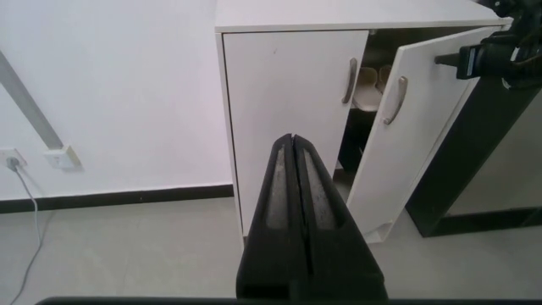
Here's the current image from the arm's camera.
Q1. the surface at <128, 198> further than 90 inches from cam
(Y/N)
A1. N

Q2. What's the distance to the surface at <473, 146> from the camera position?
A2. 27.8 inches.

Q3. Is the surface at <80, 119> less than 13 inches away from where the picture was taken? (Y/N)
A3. N

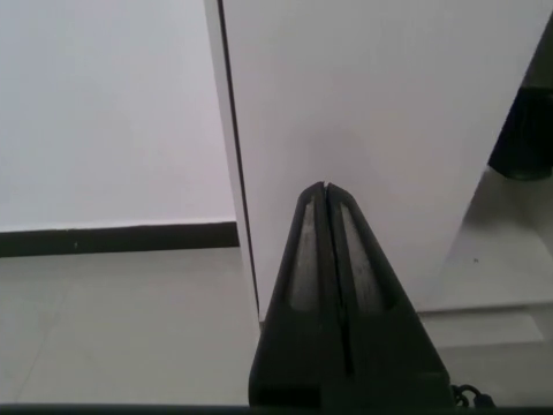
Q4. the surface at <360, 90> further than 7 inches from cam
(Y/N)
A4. Y

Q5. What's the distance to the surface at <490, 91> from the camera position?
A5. 11.2 inches.

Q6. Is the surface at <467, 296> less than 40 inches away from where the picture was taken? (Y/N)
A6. Y

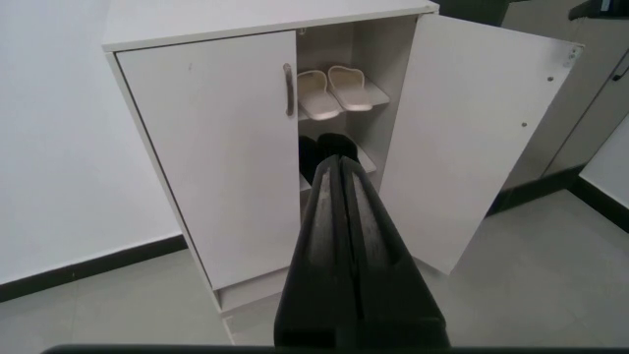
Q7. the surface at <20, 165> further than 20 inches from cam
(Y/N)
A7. Y

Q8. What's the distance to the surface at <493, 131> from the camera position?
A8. 21.1 inches.

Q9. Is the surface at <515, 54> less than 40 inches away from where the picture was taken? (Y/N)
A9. Y

